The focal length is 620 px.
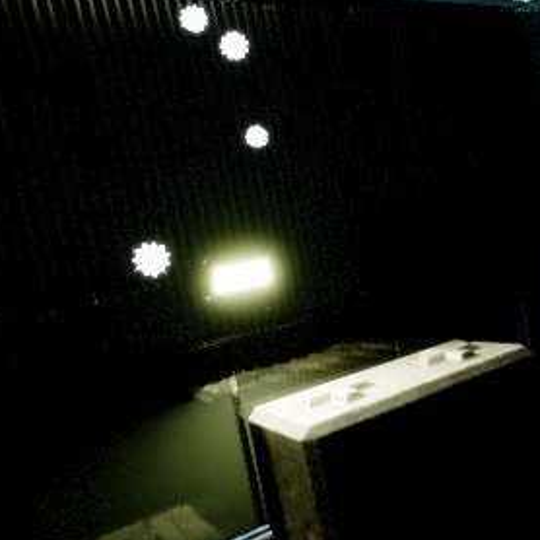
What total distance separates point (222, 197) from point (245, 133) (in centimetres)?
54

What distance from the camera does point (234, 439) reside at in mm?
4858

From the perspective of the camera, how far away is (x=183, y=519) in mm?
4690

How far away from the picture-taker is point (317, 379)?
5.15 meters

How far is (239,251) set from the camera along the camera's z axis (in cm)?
482

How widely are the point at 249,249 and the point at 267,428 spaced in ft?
4.54

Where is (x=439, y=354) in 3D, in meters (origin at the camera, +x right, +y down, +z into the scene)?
(1.30, 0.65, 4.58)

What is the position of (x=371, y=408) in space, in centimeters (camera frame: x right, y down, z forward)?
(65, 87, 385)

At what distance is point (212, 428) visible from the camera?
4.81m

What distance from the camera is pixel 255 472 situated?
4.88m

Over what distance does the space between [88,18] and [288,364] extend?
9.25 feet

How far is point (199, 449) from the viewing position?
15.6 feet

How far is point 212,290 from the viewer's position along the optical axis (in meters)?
4.58

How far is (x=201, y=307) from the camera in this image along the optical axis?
4689 mm

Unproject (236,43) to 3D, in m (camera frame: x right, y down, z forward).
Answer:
(-0.17, -1.33, 3.80)
